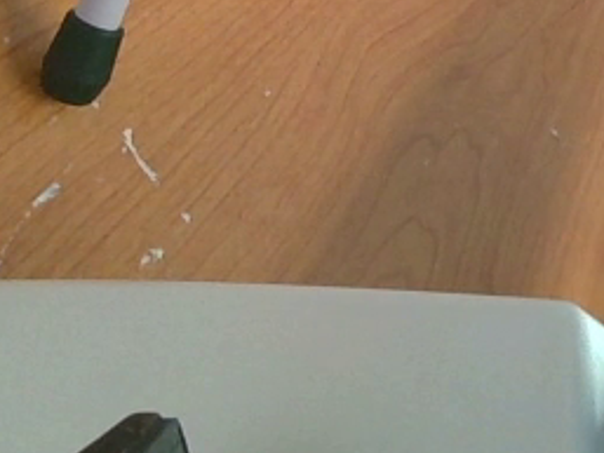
Point (66,411) lies at roughly 13.8 centimeters from the camera.
The picture puts point (414,130) at a depth of 39.8 centimeters.
Between point (144,78) and point (66,411), the distance is 19.1 centimeters.
Compared with point (156,34), point (504,45) is farther from the lens by 14.2 centimeters.
The Euclidean distance from point (156,34) to point (243,48) measures 3.7 centimeters.
The estimated depth of point (243,48) from the camera is 34.4 centimeters.
The 3D distance between point (414,130) and point (504,45) comes to 9.8 centimeters.
Seen from the camera, point (243,212) lies at a depth of 32.5 centimeters.
